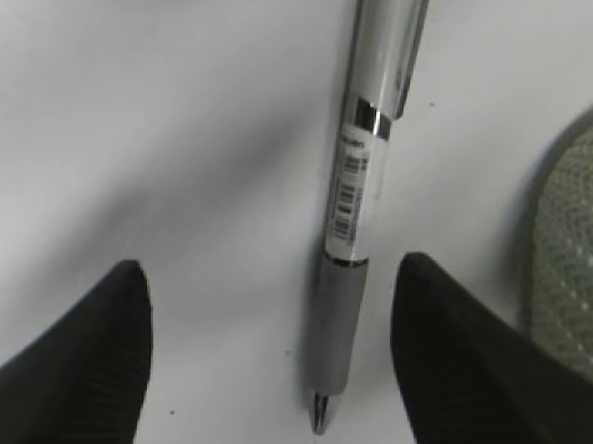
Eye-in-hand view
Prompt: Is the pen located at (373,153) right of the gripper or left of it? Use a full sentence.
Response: The lateral correction needed for the pen located at (373,153) is to the right.

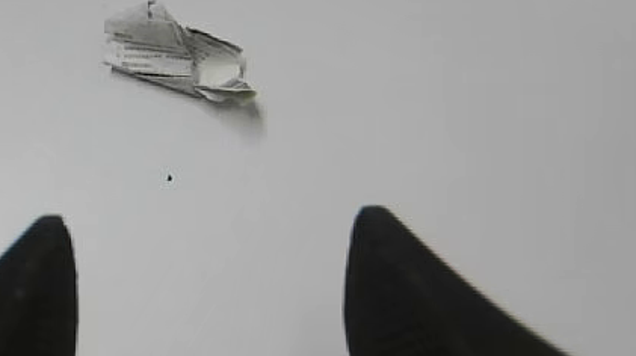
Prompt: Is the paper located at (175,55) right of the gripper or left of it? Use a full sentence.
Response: The lateral correction needed for the paper is to the left.

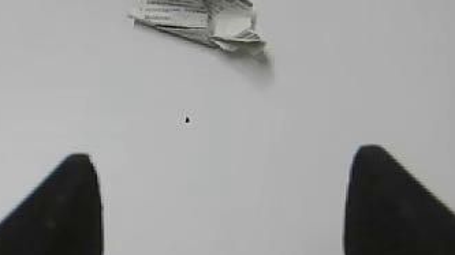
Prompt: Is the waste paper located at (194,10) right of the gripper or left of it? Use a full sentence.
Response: The lateral correction needed for the waste paper is to the left.

